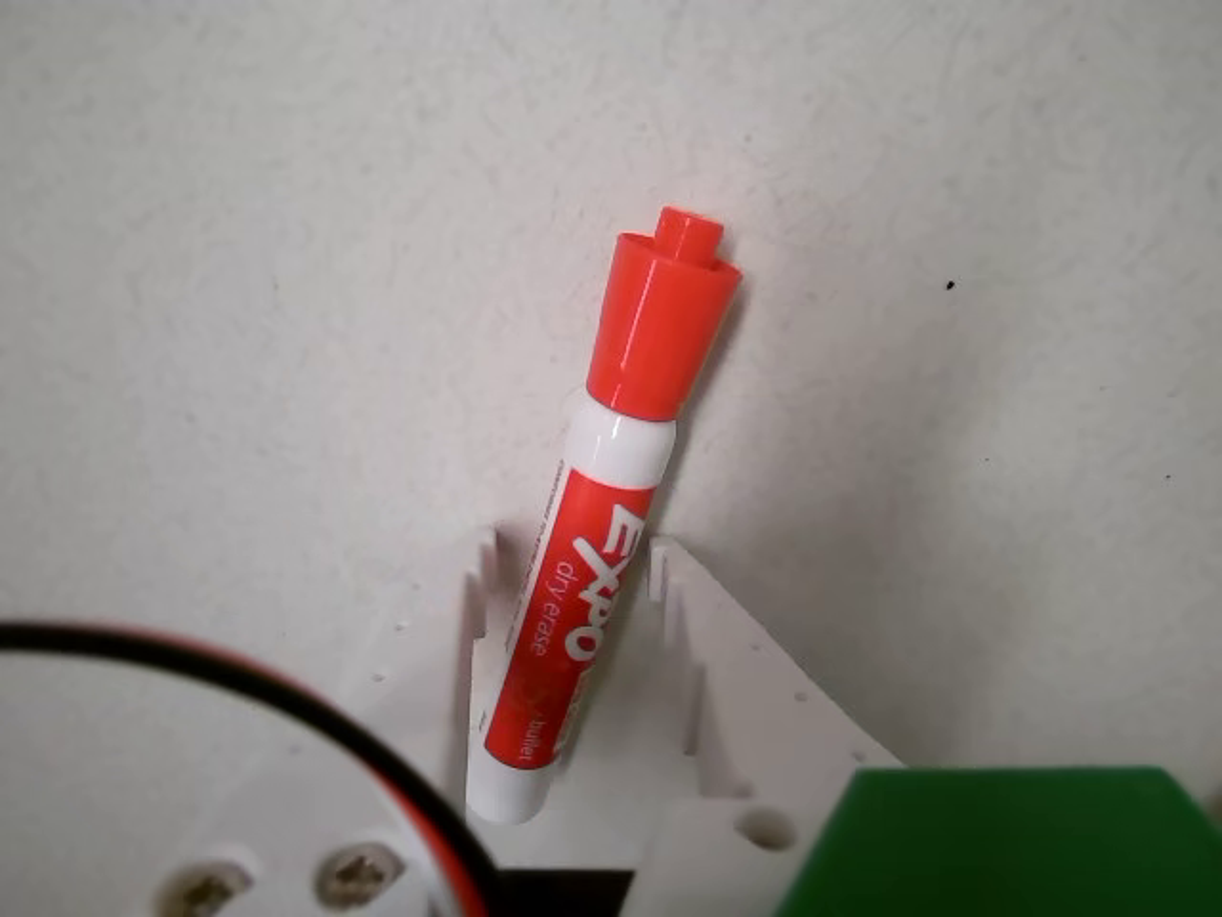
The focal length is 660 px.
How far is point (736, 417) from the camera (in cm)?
12.0
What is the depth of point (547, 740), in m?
0.146
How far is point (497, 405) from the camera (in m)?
0.123
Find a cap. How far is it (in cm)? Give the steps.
Location: (663, 331)
Edge pixels: (639, 417), (690, 213)
Apparent size = √((690 - 639)² + (417 - 213)²) = 210 px
Actual size ≈ 3.3 cm
Depth = focal length × actual size / apparent size = 660 × 3.3 / 210 = 10.4 cm
